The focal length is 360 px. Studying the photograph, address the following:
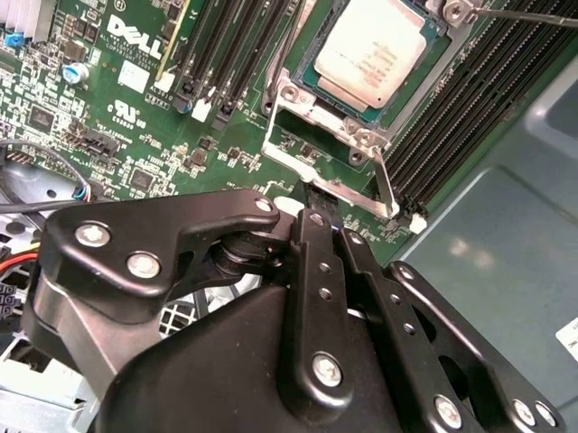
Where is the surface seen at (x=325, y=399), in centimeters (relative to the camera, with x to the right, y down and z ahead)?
(0.6, 3.1, 5.9)

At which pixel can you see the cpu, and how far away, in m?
[370, 55], 0.168 m

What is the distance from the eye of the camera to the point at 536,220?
15.8 cm

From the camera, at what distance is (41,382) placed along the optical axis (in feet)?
0.581

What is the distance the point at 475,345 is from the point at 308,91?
5.33 inches

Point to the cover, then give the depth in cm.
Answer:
[312,175], 16.8 cm

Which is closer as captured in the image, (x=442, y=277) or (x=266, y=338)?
(x=266, y=338)

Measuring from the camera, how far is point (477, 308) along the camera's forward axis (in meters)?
0.166

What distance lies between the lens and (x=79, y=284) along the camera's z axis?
0.220 feet

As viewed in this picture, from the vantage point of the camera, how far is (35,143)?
18.5cm

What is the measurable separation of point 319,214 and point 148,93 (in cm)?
11.5

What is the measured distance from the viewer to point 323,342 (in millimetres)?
70

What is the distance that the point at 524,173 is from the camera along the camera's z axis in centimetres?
17.5

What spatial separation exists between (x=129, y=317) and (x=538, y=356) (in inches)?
5.68

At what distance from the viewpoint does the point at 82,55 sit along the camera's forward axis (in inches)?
6.77

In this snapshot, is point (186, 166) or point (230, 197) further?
point (186, 166)

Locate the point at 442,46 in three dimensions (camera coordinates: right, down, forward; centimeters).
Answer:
(7.5, -8.2, 17.3)

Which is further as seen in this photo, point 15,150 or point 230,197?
point 15,150
